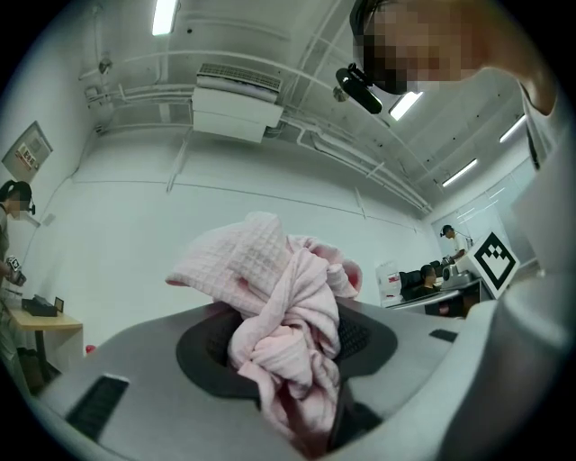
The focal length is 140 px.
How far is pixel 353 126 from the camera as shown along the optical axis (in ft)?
7.241

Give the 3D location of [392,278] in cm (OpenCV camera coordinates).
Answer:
(143.0, 67.1, 153.5)

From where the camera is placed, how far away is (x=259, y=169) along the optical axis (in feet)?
5.667

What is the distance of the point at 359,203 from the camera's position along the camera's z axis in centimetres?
232.3

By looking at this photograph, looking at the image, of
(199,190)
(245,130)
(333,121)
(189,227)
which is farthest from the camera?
(333,121)

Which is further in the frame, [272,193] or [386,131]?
[386,131]

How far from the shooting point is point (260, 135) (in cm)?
154.8

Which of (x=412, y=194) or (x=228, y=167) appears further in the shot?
(x=412, y=194)

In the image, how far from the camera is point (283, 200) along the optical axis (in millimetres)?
1610

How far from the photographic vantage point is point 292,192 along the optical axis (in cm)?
172.9

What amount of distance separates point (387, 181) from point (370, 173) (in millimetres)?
546

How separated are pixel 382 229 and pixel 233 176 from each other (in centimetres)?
268.5

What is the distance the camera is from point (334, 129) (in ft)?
6.043

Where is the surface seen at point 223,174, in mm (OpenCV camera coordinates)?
(-772, -665, 1481)

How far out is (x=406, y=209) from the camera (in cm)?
347.9

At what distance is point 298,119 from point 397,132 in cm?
198.7

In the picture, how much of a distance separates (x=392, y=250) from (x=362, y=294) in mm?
1330
